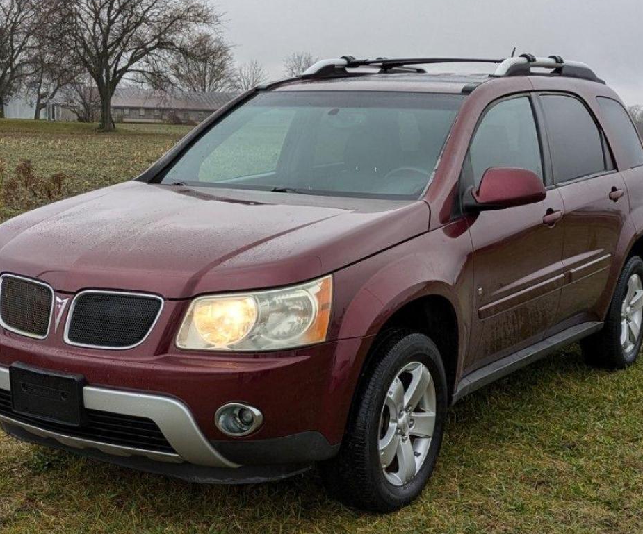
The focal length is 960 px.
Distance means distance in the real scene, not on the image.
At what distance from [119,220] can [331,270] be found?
0.97 meters

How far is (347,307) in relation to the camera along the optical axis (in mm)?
3386

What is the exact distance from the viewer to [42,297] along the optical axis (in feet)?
11.4

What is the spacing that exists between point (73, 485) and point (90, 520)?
362 millimetres

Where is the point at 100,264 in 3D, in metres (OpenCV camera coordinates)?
(-0.78, -0.01, 3.39)

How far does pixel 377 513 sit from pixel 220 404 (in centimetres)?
94

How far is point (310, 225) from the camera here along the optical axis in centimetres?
362

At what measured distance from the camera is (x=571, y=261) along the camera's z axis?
4978 millimetres

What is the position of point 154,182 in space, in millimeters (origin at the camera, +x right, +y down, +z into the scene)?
(-824, -418, 4746)

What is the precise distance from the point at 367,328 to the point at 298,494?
0.95 m

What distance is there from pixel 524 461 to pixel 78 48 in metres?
56.3

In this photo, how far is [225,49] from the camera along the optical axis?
55911mm

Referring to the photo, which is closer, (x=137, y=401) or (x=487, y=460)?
(x=137, y=401)

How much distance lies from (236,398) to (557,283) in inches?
88.9

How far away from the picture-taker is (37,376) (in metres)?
3.37

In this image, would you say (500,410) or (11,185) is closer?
(500,410)

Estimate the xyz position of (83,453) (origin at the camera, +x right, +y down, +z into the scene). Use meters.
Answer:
(-0.89, 0.70, 3.58)

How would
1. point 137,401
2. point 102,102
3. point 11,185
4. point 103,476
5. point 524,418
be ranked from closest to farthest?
point 137,401, point 103,476, point 524,418, point 11,185, point 102,102

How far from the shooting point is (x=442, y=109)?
4.42 meters

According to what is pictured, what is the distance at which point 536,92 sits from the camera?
5.02m

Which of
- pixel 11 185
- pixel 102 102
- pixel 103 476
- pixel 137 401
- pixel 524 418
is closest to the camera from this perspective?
pixel 137 401

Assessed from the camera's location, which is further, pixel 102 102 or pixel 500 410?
pixel 102 102

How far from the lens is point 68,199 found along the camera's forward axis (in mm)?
4361
